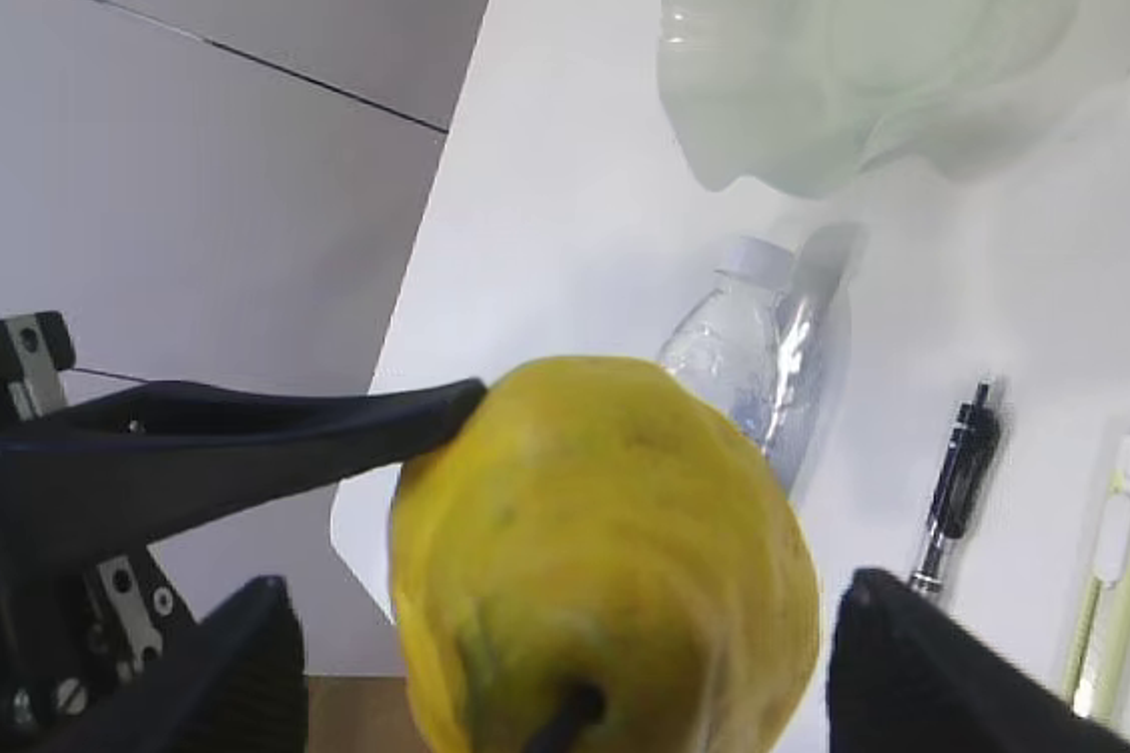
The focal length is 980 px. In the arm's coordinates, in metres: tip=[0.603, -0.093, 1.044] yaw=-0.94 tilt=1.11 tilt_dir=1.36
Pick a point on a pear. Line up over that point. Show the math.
Pear: pixel (606, 575)
Where the gripper would land: (559, 601)
Gap right in the image ≈ 0.008 m
Gap up in the image ≈ 0.003 m
Image right, in the arm's axes = (cos(yaw), sin(yaw)) = (cos(-0.94), sin(-0.94)) = (0.590, -0.808)
Image up, in the arm's axes = (-sin(yaw), cos(yaw)) = (0.808, 0.590)
Move = gap right × image right + gap up × image up = 0.008 × (0.590, -0.808) + 0.003 × (0.808, 0.590) = (0.007, -0.005) m
Target = tip + move = (0.603, -0.093) + (0.007, -0.005) = (0.610, -0.098) m
Length of the move = √(0.007² + (-0.005)²) = 0.009 m
Lined up to begin with (within 0.02 m)? 0.009 < 0.02, so yes
